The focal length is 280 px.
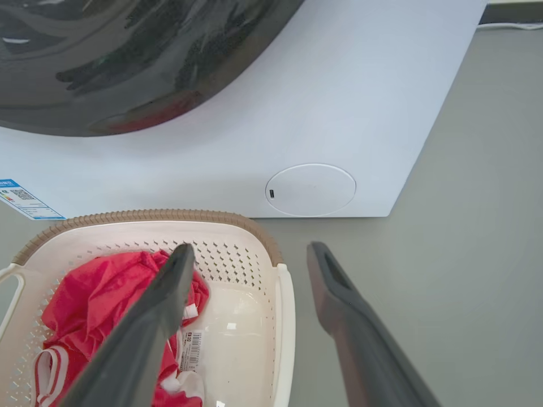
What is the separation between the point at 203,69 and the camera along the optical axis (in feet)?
0.71

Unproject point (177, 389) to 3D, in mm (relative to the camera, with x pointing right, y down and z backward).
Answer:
(-96, 191, -264)

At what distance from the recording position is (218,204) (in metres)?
0.41

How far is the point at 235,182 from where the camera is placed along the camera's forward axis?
0.38 m

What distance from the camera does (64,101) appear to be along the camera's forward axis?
233 mm

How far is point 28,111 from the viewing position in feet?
0.79

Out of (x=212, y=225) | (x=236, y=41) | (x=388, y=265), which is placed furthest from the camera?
(x=388, y=265)

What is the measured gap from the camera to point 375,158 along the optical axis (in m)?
0.35

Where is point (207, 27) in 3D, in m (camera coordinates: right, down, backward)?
(-0.044, -0.121, -0.198)

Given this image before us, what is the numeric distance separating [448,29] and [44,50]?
1.036 ft

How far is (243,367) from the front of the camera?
30.5 centimetres

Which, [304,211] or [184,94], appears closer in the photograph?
[184,94]

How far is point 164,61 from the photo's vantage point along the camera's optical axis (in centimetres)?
21.2

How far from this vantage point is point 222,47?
20.6cm

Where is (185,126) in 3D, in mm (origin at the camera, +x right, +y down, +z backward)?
(-93, -83, -301)

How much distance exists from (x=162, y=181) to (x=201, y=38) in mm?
210

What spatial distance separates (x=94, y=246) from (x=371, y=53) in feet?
1.12

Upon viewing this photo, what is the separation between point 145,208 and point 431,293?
42.2 centimetres

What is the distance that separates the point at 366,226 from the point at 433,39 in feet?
0.88

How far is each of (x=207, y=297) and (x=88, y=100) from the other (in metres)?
0.25

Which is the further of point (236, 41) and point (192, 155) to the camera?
point (192, 155)

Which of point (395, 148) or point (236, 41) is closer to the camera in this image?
point (236, 41)

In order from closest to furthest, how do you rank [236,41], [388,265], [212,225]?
[236,41] < [212,225] < [388,265]
